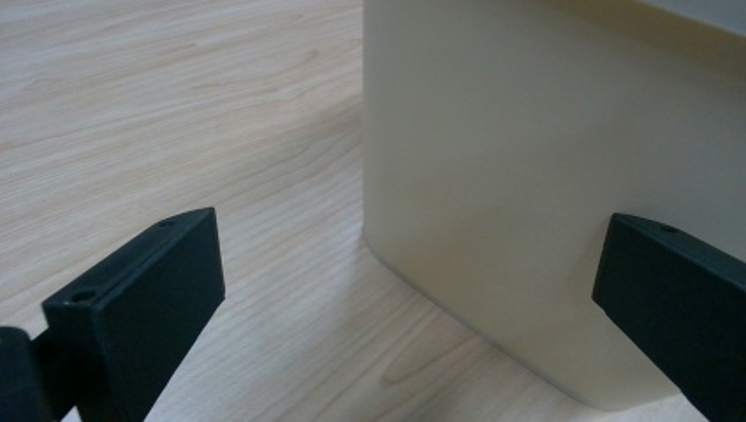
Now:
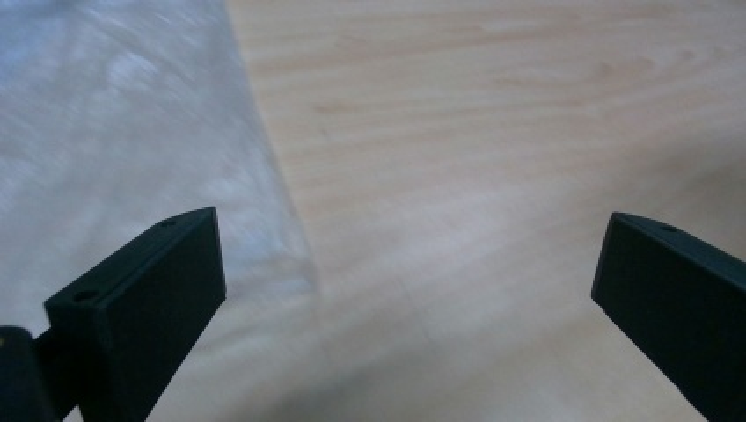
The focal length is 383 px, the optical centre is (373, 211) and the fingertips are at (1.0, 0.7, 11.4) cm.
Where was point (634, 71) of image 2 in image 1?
[342, 50]
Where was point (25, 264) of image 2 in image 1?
out of view
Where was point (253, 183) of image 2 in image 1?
out of view
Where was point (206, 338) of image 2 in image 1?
out of view
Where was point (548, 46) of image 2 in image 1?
[260, 47]
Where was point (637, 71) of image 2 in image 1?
[345, 50]
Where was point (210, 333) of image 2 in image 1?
out of view
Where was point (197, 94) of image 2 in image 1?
out of view
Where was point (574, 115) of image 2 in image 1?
[267, 101]
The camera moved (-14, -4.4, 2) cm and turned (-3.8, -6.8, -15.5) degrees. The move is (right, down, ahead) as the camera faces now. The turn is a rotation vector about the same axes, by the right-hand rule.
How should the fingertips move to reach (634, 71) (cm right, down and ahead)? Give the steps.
Match in image 1: (342, 50)
Lens distortion: small
Corrected for the turn = (342, 50) rotated by (3.8, 6.8, 15.5) degrees = (436, 22)
Shift in x = 436 − 634 = -198 px
Pixels from centre = 436 − 373 = 63 px
Depth = (focal length × move right − pixels from centre × move ahead) / shift = (383 × (-14) − 63 × 2) / (-198) = (-5362 − 126) / (-198) = -5488 / (-198) = 27.7 cm
Right of the camera ≈ 19.1 cm
Down from the camera ≈ -10.3 cm
From the fingertips = (right, down, depth) − fingertips = (19.1, -10.3, 27.7) − (1.0, 0.7, 11.4) = (18.1, -11.0, 16.3) cm
If I closed now, would that point be between the fingertips? no
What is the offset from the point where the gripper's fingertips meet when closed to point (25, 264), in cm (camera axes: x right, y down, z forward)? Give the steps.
Match in image 1: out of view, so can't triangulate
Depth ≈ 13.8 cm
Right of the camera ≈ -12.7 cm
Down from the camera ≈ 1.9 cm
From the fingertips = (right, down, depth) − fingertips = (-12.7, 1.9, 13.8) − (1.0, 0.7, 11.4) = (-13.7, 1.2, 2.4) cm
If I closed now, would that point be between the fingertips? no
